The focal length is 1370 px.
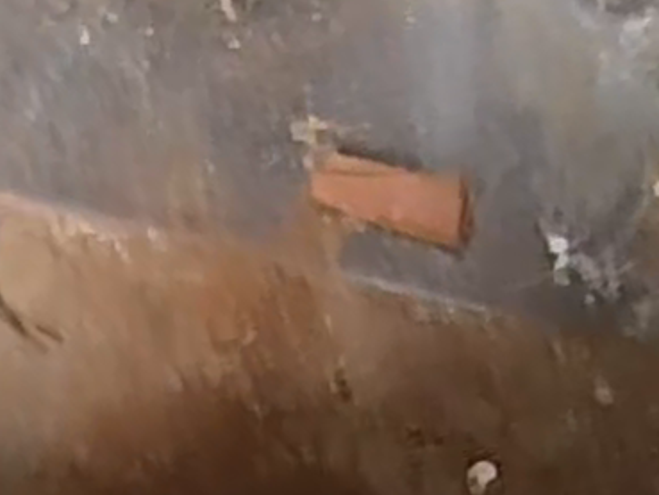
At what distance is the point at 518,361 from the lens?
0.723m

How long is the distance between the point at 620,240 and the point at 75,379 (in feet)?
0.983

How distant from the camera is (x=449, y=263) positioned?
0.744 metres

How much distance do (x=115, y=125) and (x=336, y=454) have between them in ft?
0.746

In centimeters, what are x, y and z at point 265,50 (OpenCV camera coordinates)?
(-3.8, -11.6, 80.3)

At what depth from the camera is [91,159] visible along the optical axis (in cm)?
78.4

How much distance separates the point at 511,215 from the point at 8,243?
0.278 meters

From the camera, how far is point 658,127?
0.764 m

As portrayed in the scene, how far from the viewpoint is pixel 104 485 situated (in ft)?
2.360

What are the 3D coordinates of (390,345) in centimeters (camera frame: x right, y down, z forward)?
(3.3, 5.1, 73.4)

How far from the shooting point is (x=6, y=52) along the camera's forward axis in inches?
32.14

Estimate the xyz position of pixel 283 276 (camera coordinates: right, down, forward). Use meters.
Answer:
(-0.025, 0.015, 0.754)

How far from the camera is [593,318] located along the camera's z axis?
0.727 meters

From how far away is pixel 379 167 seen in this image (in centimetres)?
76.6

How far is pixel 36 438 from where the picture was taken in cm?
73.0
